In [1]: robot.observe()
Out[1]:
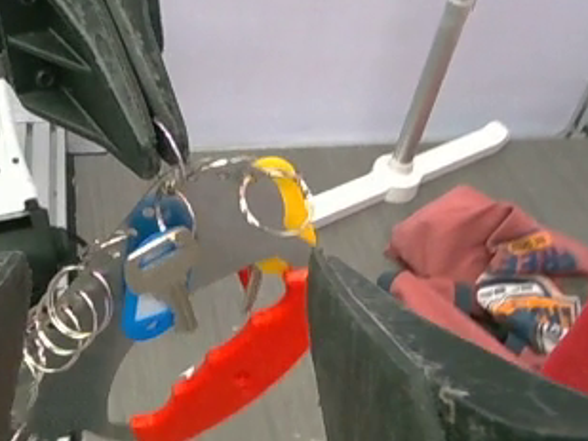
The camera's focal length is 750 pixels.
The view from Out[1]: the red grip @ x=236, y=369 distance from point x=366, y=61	770 mm
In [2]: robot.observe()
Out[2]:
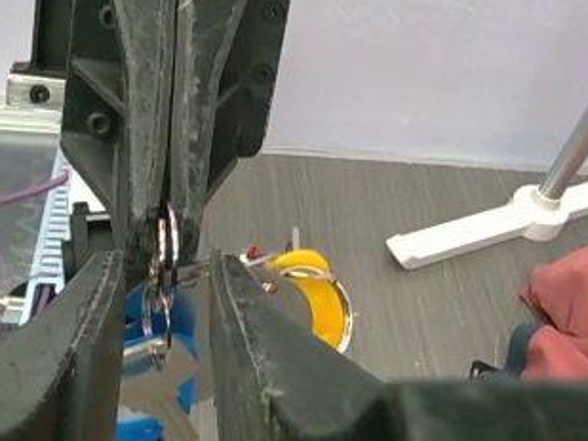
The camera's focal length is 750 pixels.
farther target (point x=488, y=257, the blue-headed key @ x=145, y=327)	point x=488, y=257
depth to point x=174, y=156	153 mm
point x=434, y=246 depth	767 mm
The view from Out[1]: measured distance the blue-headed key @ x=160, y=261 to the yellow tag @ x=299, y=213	45 mm
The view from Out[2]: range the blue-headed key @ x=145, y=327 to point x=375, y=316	579 mm
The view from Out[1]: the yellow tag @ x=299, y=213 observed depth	231 mm
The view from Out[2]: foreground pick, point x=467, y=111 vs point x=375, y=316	point x=375, y=316
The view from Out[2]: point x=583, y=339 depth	684 mm
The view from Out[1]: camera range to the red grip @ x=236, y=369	243 mm
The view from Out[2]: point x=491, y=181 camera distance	885 mm
